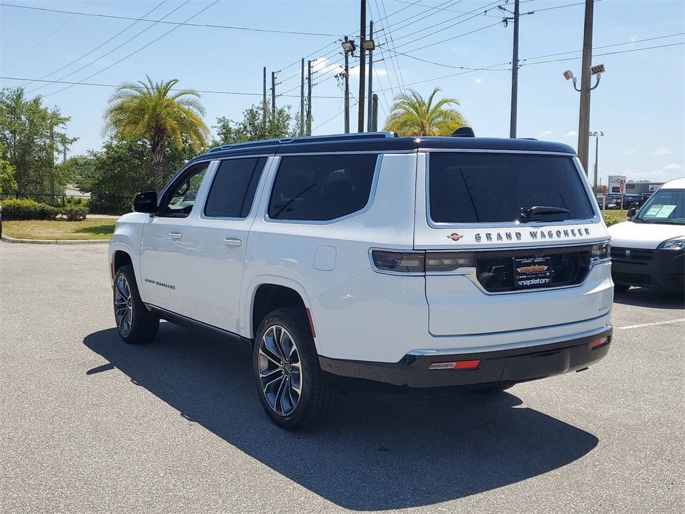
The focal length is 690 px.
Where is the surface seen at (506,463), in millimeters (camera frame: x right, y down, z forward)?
(990, 1244, 4145)

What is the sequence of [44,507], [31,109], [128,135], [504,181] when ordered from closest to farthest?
[44,507] < [504,181] < [128,135] < [31,109]

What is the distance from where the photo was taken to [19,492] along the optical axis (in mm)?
3699

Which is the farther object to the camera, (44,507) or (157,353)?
(157,353)

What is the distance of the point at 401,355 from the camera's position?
155 inches

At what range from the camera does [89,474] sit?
3926mm

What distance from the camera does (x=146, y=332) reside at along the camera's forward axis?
23.4 ft

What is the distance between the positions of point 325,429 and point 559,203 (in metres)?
2.19

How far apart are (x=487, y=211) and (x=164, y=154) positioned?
33.6 m

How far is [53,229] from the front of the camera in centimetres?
2458

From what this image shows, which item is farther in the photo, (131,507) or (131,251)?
(131,251)

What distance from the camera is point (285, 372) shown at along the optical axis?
4.73 m

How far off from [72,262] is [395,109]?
18865 millimetres

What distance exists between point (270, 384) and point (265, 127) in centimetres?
2696

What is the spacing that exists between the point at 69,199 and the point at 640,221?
111 ft

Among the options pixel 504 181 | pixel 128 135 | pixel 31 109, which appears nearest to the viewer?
pixel 504 181

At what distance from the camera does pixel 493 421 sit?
4.93 metres

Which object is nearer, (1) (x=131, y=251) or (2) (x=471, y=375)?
(2) (x=471, y=375)

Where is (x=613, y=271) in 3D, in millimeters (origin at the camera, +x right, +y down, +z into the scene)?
(4148, 220, 10539)

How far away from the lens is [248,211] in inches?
207

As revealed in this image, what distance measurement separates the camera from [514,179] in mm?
4355

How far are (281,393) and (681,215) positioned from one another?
8771 millimetres

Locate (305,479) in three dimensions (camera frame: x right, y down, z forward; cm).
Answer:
(-21, 126, 390)
